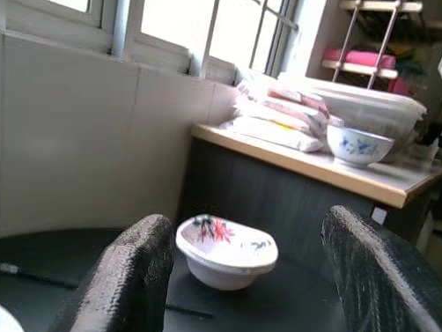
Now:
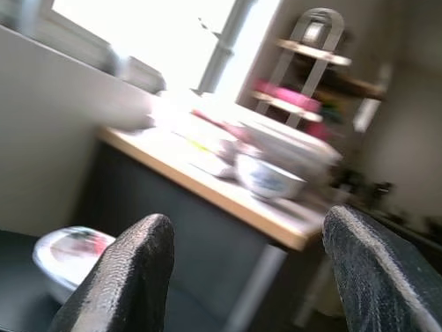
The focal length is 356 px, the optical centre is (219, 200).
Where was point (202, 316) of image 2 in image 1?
[315, 280]
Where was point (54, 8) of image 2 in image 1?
[142, 31]
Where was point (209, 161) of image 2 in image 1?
[295, 138]
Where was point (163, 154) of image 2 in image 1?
[252, 139]
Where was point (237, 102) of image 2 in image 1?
[308, 75]
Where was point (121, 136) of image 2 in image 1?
[211, 129]
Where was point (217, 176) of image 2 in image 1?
[306, 151]
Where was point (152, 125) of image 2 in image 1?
[238, 114]
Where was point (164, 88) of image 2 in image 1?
[241, 78]
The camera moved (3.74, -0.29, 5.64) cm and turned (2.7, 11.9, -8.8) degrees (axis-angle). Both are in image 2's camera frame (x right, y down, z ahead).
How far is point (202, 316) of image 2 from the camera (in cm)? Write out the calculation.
Match in image 1: (315, 280)
Lens distortion: small
Without the rotation = (315, 280) rotated by (-2.7, -11.9, 8.8) degrees = (226, 303)
Disparity in x = 226 − 202 = 24 px
Pixels from centre = 226 − 219 = 7 px
Depth = (focal length × move right − pixels from centre × move ahead) ÷ disparity = (356 × 3.74 − 7 × 5.64) ÷ 24 = (1331.44 − 39.48) ÷ 24 = 1291.96 ÷ 24 = 53.8 cm
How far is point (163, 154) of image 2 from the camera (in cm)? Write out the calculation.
Match in image 1: (252, 139)
Lens distortion: small
Without the rotation = (252, 139) rotated by (-2.7, -11.9, 8.8) degrees = (186, 156)
Disparity in x = 186 − 163 = 23 px
Pixels from centre = 186 − 219 = -33 px
Depth = (focal length × move right − pixels from centre × move ahead) ÷ disparity = (356 × 3.74 − (-33) × 5.64) ÷ 23 = (1331.44 − (-186.12)) ÷ 23 = 1517.56 ÷ 23 = 66.0 cm
